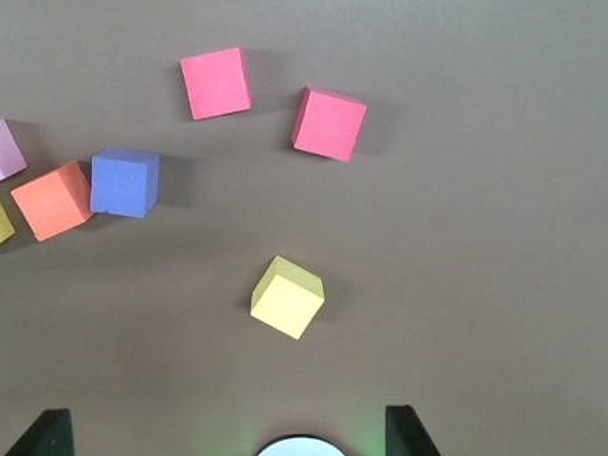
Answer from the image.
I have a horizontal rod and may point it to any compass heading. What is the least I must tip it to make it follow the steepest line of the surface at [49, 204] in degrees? roughly 1°
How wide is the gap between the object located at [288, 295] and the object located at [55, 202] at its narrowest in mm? roughly 198 mm
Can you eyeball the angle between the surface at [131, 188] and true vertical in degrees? roughly 88°
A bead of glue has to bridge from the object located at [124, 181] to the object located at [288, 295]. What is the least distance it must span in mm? roughly 145 mm
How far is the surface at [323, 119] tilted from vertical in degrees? roughly 89°
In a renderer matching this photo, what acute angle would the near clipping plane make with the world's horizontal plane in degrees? roughly 19°
